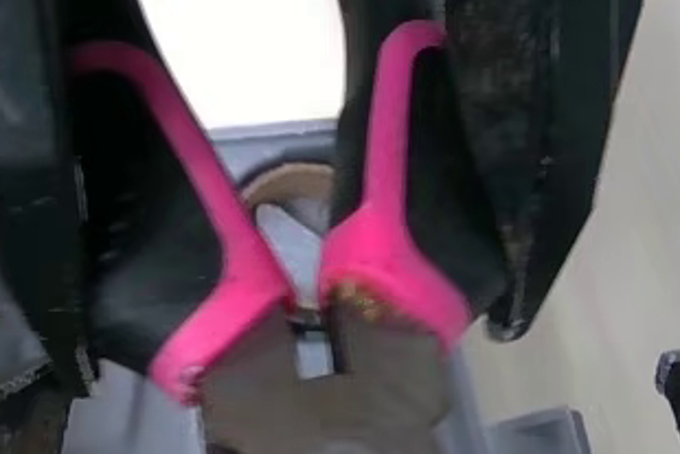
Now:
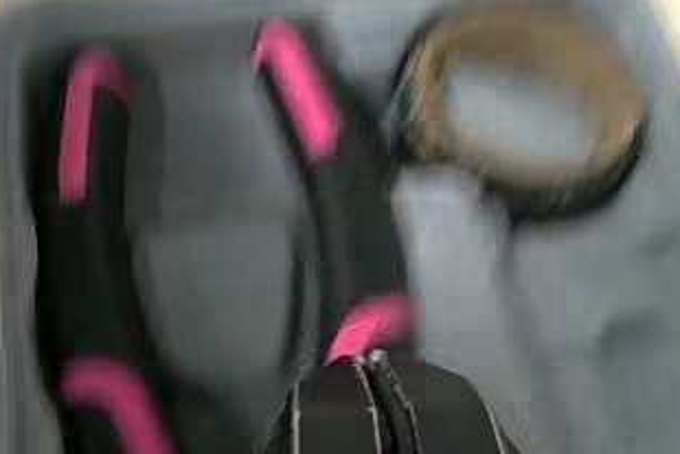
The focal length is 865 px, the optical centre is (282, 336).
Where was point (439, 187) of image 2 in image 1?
hidden
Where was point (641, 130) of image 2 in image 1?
hidden
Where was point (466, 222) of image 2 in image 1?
hidden
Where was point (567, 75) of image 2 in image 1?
hidden
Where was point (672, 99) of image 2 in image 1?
hidden
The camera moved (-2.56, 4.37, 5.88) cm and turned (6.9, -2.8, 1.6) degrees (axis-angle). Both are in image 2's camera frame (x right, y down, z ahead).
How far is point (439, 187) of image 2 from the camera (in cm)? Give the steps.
Same point in image 1: hidden, so can't triangulate
Estimated depth: about 13.9 cm
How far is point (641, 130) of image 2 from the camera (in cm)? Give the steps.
Same point in image 1: hidden, so can't triangulate
Estimated depth: about 14.3 cm
